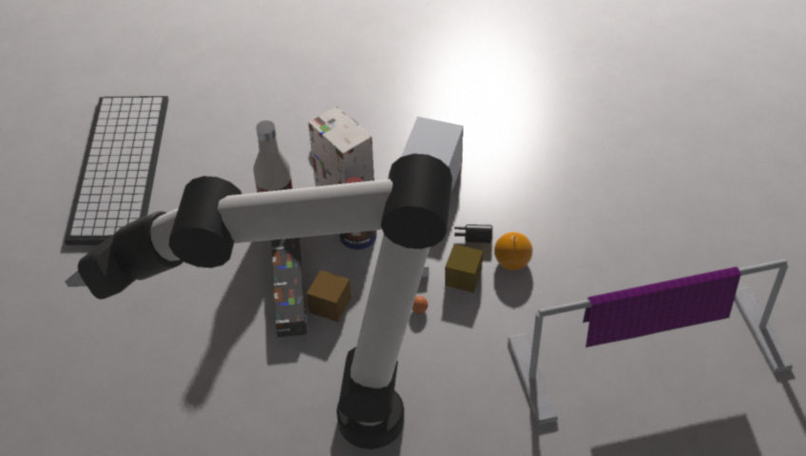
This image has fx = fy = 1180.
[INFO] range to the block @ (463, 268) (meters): 1.9
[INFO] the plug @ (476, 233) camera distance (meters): 2.0
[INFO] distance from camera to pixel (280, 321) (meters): 1.9
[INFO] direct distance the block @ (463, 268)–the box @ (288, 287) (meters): 0.3
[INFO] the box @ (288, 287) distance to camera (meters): 1.9
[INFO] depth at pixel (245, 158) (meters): 2.1
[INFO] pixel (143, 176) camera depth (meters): 2.1
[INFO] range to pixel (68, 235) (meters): 2.0
